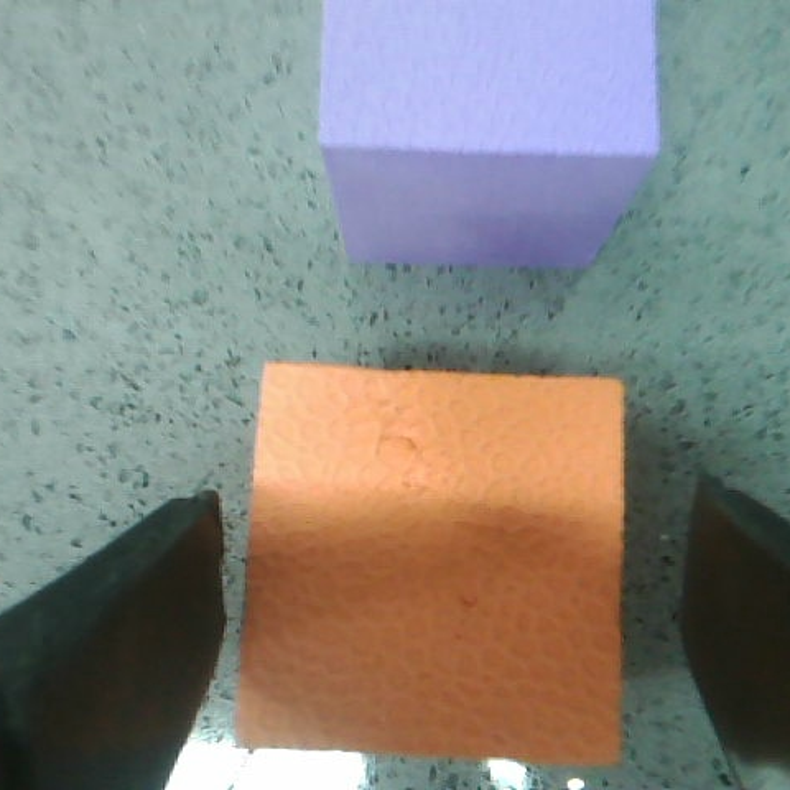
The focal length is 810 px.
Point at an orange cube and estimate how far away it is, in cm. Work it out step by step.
Position in the image: (435, 566)
Endpoints: (427, 755), (446, 372)
Apparent size = sqrt((446 - 427)^2 + (755 - 372)^2) = 383 px
Actual size ≈ 5.8 cm
Depth = focal length * actual size / apparent size = 810 * 5.8 / 383 = 12.3 cm
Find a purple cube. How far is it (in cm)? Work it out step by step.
Position in the image: (489, 127)
Endpoints: (320, 133), (657, 133)
Apparent size = 657 - 320 = 337 px
Actual size ≈ 6.0 cm
Depth = focal length * actual size / apparent size = 810 * 6.0 / 337 = 14.4 cm
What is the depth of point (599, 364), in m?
0.197
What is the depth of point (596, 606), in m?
0.126
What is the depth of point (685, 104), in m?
0.212
